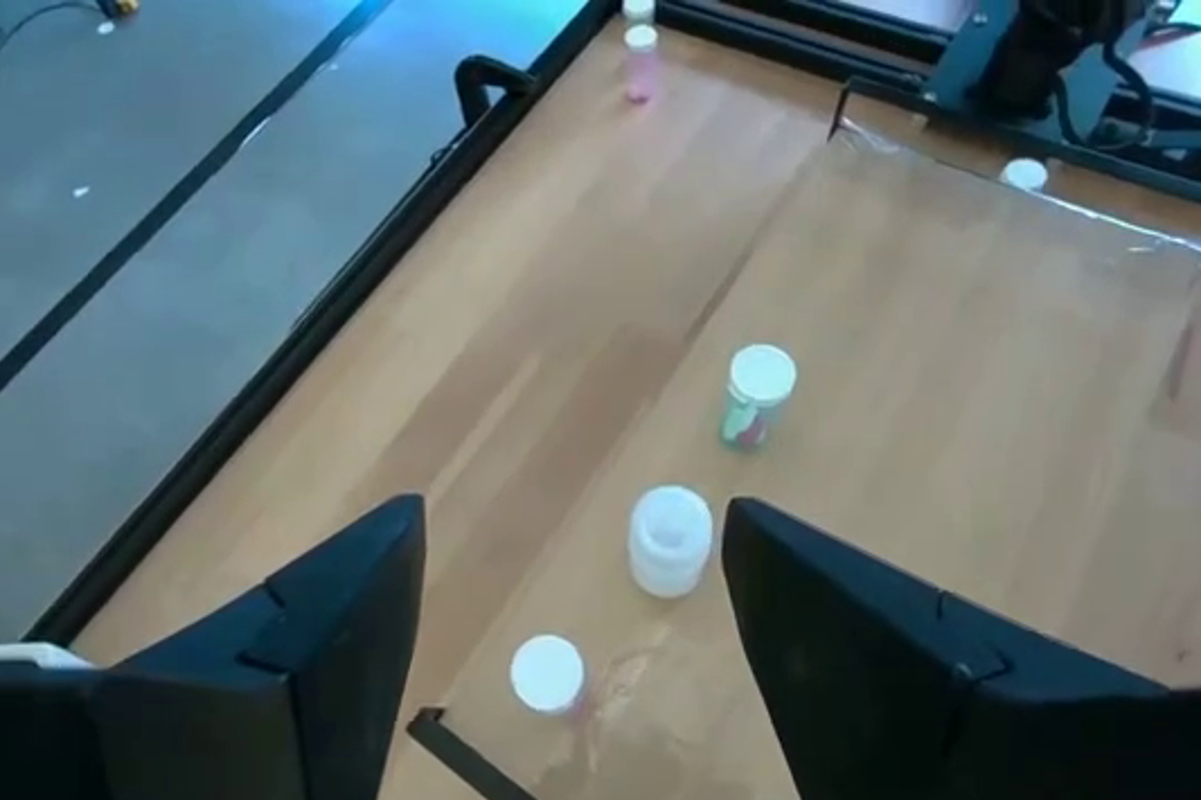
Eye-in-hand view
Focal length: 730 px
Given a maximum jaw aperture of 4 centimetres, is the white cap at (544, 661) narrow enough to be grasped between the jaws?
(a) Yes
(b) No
a

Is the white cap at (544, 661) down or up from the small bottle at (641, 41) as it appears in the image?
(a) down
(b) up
a

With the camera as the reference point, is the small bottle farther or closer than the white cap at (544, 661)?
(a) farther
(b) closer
a

